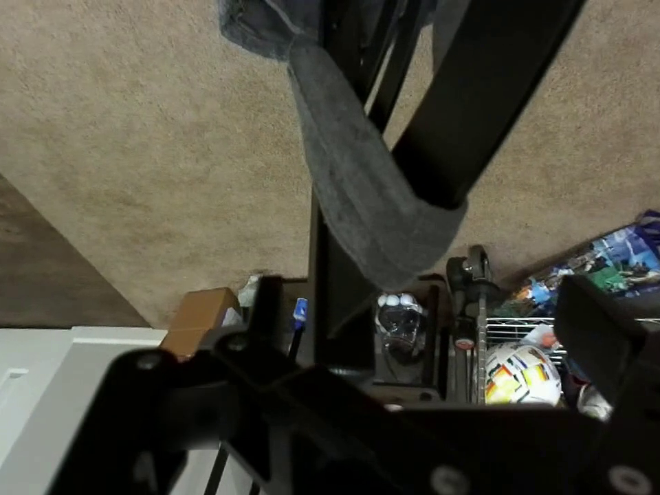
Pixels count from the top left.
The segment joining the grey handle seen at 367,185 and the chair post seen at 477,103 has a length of 44 mm.
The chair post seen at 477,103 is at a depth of 137 mm.
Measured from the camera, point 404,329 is 1528 mm away.
